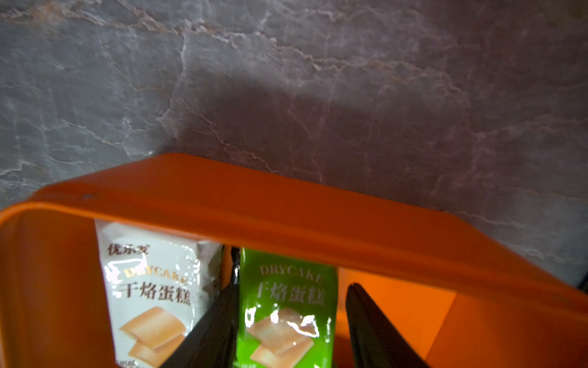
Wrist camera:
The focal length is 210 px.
Which has fewer pixel columns between it and the image's right edge: the green packet at (286, 288) or the white packet at (160, 270)?

the green packet

Hit the orange storage box at (478, 309) sideways toward the nearest side edge of the frame. Which way is that, left or right?

right

If the arm must grab whichever item is horizontally nearer the left edge of the image, which does it take, the white packet at (160, 270) or the green packet at (286, 288)?

the white packet

